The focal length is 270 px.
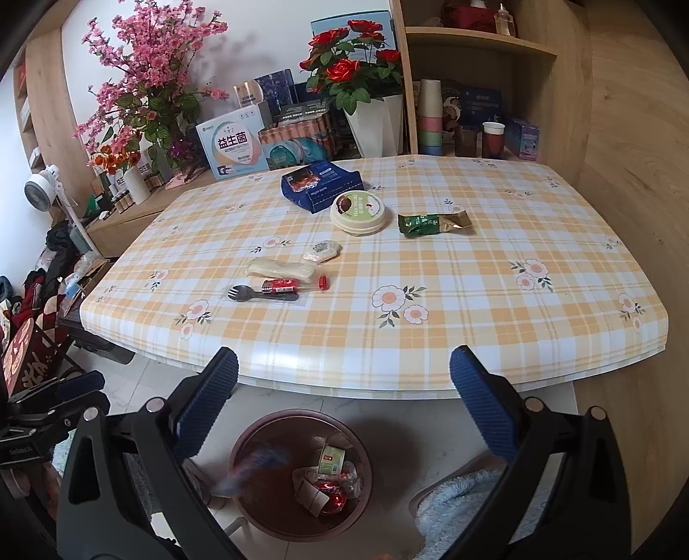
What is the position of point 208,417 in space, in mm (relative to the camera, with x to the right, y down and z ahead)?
(-50, 51, 78)

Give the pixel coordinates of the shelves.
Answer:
(474,43)

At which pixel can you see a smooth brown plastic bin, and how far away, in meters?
[259,435], 0.430 meters

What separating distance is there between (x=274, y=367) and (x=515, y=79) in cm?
108.2

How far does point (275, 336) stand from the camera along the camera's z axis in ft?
0.953

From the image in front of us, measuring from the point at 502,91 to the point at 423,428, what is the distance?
3.738ft

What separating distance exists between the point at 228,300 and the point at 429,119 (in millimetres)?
640

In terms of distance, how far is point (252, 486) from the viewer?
15.14 inches

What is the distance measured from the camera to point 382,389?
0.794 feet

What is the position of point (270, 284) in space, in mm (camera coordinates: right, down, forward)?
(-98, 11, 337)

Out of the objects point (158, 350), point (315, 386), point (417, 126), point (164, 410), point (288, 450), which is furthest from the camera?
point (417, 126)

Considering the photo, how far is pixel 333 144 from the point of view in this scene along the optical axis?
73.6 centimetres

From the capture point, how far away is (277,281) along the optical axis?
0.339 m

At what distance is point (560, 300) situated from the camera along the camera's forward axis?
0.252 meters

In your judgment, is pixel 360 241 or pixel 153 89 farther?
pixel 153 89

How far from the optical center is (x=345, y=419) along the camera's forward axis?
2.167 feet

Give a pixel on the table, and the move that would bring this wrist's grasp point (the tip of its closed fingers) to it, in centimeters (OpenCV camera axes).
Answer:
(474,302), offset (14.7, -0.7, 15.0)

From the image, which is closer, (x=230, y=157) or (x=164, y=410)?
(x=164, y=410)

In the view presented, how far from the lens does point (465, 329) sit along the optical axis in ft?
0.843

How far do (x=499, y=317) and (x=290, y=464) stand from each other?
0.600m
